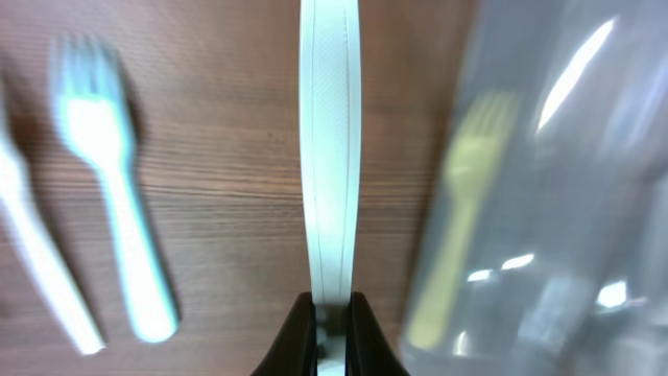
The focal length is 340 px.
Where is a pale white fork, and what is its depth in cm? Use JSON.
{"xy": [91, 113], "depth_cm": 14.7}
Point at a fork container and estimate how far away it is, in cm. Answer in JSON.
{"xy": [559, 312], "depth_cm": 23.4}
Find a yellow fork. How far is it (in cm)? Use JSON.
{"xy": [476, 151], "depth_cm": 18.2}
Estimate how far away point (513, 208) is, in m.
0.198
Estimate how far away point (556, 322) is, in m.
0.237
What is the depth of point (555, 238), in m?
0.210
